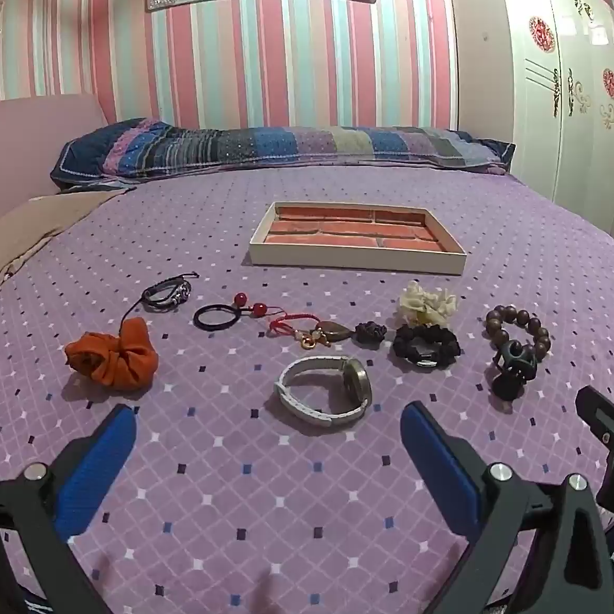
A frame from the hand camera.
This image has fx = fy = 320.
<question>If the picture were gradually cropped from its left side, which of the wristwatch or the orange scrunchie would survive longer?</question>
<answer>the wristwatch</answer>
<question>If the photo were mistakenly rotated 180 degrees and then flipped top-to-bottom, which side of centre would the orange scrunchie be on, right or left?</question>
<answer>right</answer>
